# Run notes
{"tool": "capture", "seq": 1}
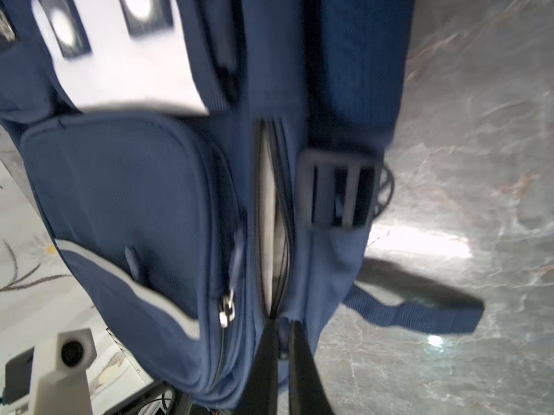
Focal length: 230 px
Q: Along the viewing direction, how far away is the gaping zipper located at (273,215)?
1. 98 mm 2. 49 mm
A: 1
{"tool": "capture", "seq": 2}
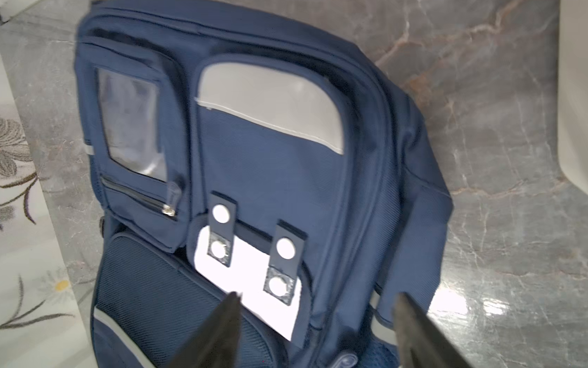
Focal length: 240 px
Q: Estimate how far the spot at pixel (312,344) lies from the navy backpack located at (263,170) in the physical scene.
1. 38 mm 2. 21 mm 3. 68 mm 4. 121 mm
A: 4
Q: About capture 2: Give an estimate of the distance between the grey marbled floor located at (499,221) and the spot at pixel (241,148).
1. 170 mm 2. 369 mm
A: 1
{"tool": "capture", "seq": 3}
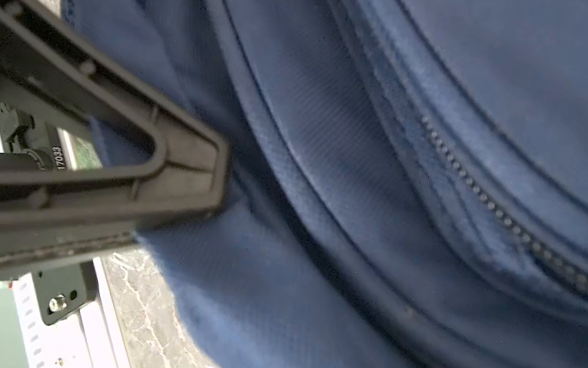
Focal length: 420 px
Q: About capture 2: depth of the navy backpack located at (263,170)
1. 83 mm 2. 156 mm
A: 2
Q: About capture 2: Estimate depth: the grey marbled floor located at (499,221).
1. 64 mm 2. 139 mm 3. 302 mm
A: 2
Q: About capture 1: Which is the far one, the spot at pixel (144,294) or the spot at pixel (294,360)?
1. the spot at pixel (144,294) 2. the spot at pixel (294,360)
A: 1
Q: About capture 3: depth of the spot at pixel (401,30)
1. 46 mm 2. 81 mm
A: 2
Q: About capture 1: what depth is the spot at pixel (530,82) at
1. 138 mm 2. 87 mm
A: 2
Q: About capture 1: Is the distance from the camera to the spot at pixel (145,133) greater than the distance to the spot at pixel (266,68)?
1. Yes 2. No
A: 1
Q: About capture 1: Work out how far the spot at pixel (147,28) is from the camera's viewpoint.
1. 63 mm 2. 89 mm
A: 2
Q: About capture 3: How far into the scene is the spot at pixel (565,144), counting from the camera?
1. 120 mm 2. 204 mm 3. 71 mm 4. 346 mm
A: 3
